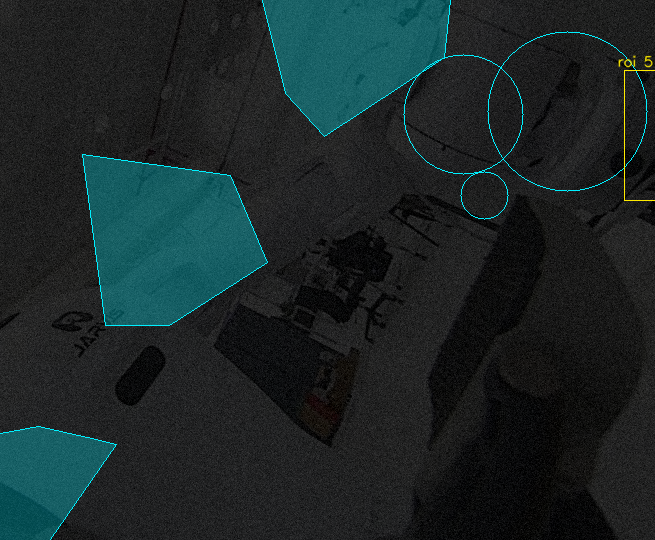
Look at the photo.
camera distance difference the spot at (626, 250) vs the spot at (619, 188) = 399 mm
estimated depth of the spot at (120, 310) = 488 mm
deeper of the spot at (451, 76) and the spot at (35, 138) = the spot at (35, 138)
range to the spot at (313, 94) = 6678 mm
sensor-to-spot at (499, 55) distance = 300 mm
